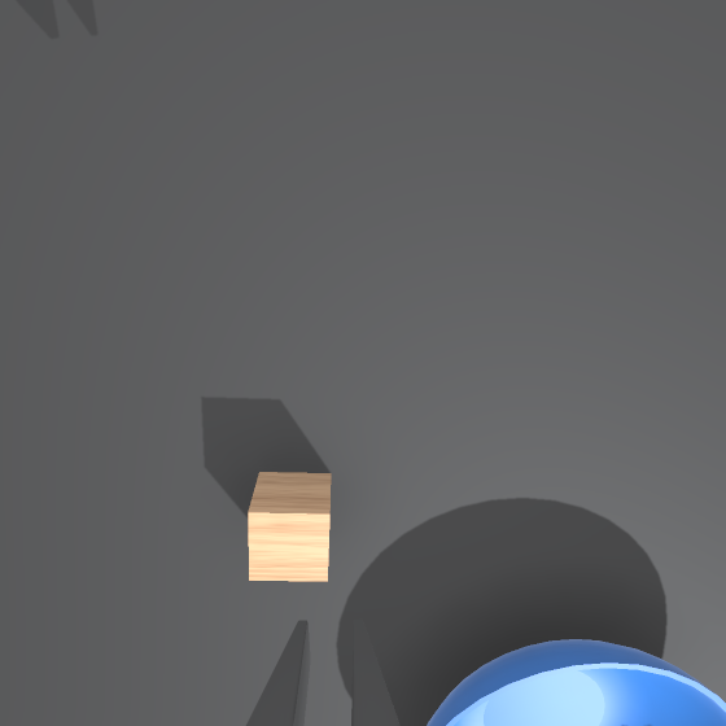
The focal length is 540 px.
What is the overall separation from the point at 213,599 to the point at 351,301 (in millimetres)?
176

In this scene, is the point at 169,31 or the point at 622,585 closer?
the point at 169,31

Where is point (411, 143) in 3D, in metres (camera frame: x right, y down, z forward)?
(0.020, -0.090, 0.221)

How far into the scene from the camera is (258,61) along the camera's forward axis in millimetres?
210

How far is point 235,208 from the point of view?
22.6 centimetres

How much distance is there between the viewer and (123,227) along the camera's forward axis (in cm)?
22.7

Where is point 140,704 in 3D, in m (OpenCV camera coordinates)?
(-0.126, 0.193, 0.306)

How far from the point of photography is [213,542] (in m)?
0.276

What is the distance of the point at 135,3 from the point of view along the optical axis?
0.664ft

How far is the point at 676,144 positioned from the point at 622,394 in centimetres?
11.2

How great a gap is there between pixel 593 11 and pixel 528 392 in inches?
6.22

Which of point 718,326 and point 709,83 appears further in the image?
point 718,326

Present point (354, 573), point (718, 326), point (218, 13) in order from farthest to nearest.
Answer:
point (354, 573) → point (718, 326) → point (218, 13)

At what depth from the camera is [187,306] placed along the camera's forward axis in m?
0.238

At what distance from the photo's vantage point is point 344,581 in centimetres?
28.6

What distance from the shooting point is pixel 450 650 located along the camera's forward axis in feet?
0.996

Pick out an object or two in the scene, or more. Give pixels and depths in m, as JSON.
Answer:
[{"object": "cube", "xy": [289, 526], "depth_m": 0.234}]

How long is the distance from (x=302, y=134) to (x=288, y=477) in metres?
0.154
